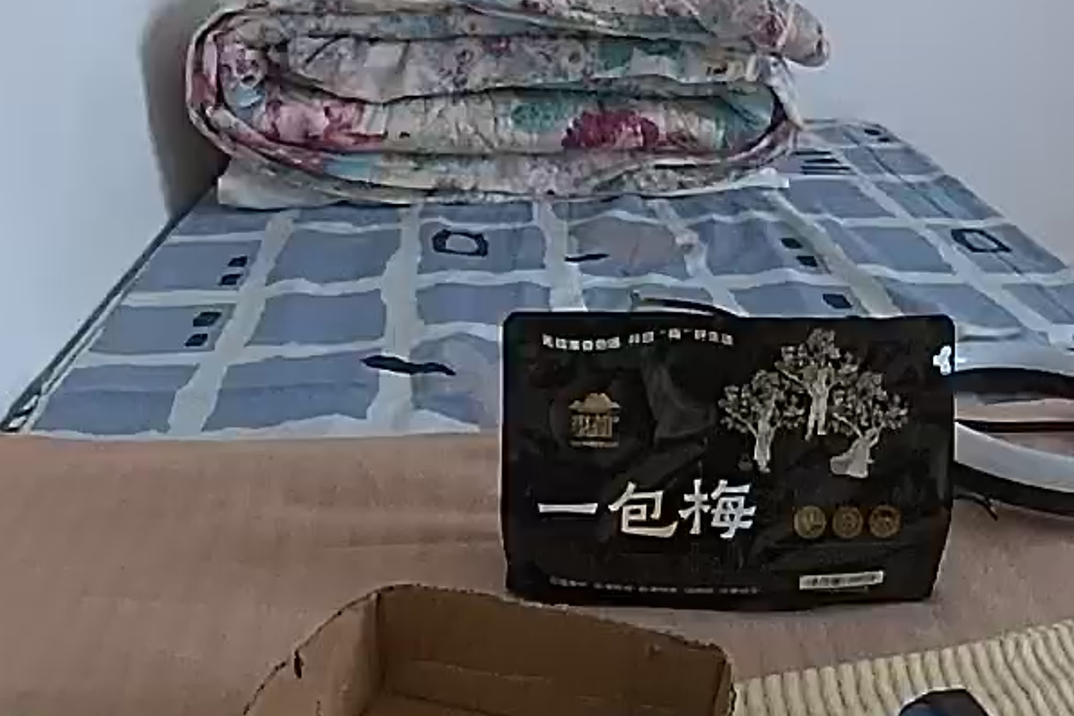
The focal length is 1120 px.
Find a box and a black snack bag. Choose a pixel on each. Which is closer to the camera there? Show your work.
Box: pixel (414, 715), depth ≈ 48.8 cm
Black snack bag: pixel (685, 453), depth ≈ 55.0 cm
Comparison: 48.8 < 55.0
Closer to the camera: box
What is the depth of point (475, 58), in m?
1.244
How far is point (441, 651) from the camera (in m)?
0.490
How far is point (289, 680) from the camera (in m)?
0.439
